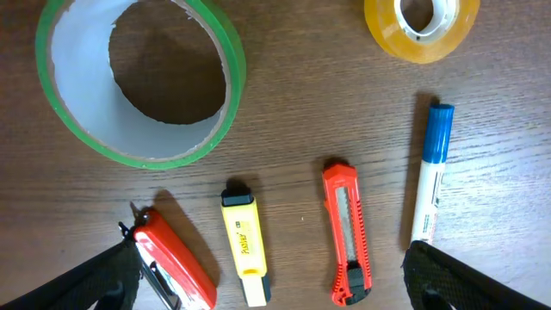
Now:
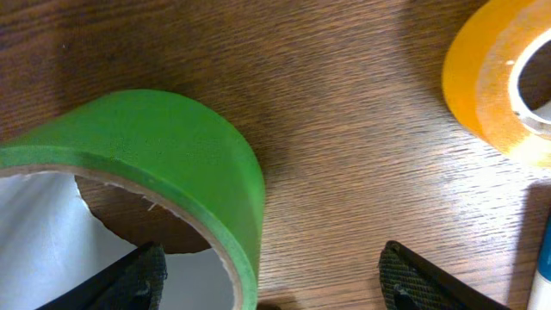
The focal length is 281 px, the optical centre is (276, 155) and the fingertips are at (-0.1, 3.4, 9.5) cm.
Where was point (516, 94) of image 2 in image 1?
[400, 11]
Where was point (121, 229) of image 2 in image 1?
[137, 103]
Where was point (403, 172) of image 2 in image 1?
[338, 71]
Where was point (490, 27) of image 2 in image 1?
out of view
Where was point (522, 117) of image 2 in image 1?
[406, 30]
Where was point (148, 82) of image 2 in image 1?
out of view
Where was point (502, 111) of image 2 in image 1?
[391, 19]
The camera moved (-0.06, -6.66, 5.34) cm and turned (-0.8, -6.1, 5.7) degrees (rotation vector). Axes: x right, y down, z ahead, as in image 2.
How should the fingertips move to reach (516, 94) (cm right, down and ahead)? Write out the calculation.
In image 1: (400, 11)
Lens distortion: small
Corrected for the turn = (400, 11) rotated by (0.8, 6.1, -5.7) degrees = (422, -16)
Parallax in y = -16 - 94 = -110 px
Pixels from centre = -16 - 155 = -171 px
Depth = (focal length * move down - pixels from centre * move ahead) / parallax = (281 * (-6.66) - (-171) * 5.34) / (-110) = (-1871.46 - (-913.14)) / (-110) = -958.32 / (-110) = 8.7 cm
Right of the camera: about 7.6 cm
Down from the camera: about -1.9 cm
From the fingertips = (right, down, depth) - fingertips = (7.6, -1.9, 8.7) - (-0.1, 3.4, 9.5) = (7.7, -5.3, -0.8) cm
Between the fingers? no
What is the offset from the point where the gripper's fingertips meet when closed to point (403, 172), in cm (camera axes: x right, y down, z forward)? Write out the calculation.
In image 1: (338, 71)
Lens distortion: small
Corrected for the turn = (338, 71) rotated by (0.8, 6.1, -5.7) degrees = (361, 57)
Parallax in y = 57 - 172 = -115 px
Pixels from centre = 57 - 155 = -98 px
Depth = (focal length * move down - pixels from centre * move ahead) / parallax = (281 * (-6.66) - (-98) * 5.34) / (-115) = (-1871.46 - (-523.32)) / (-115) = -1348.14 / (-115) = 11.7 cm
Right of the camera = (x - centre x) * depth / focal length = (403 - 276) * 11.7 / 281 = 5.3 cm
Down from the camera = (y - centre y) * depth / focal length = (172 - 155) * 11.7 / 281 = 0.7 cm
From the fingertips = (right, down, depth) - fingertips = (5.3, 0.7, 11.7) - (-0.1, 3.4, 9.5) = (5.4, -2.7, 2.2) cm
Between the fingers? no
